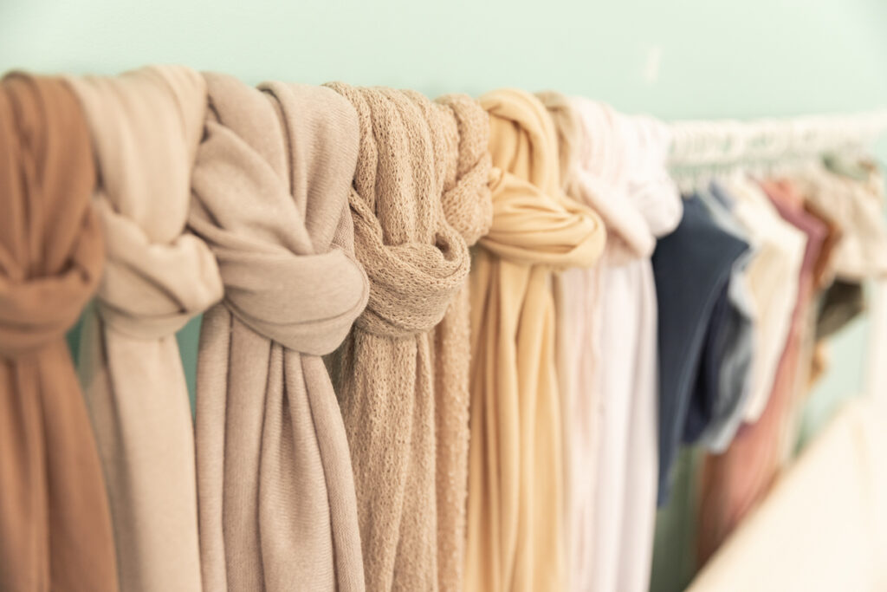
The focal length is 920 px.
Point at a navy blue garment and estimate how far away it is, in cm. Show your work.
Pixel: (687, 319)
Endpoints: (660, 505), (702, 204)
Span in pixels = √((702 − 660)² + (505 − 204)²) = 304 px
Physical span ≈ 37.9 cm
Distance = focal length × physical span / span in pixels = 920 × 37.9 / 304 = 114.7 cm
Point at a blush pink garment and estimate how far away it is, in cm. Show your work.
Pixel: (769, 430)
Endpoints: (702, 562), (801, 198)
Span in pixels = √((801 − 702)² + (562 − 198)²) = 377 px
Physical span ≈ 64.9 cm
Distance = focal length × physical span / span in pixels = 920 × 64.9 / 377 = 158.4 cm
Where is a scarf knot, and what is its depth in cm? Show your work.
Pixel: (275, 211)
Endpoints: (262, 87), (307, 352)
Span in pixels = √((307 − 262)² + (352 − 87)²) = 269 px
Physical span ≈ 21.7 cm
Distance = focal length × physical span / span in pixels = 920 × 21.7 / 269 = 74.2 cm
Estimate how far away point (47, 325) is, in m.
0.666
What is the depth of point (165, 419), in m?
0.733
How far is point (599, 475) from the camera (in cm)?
114.1
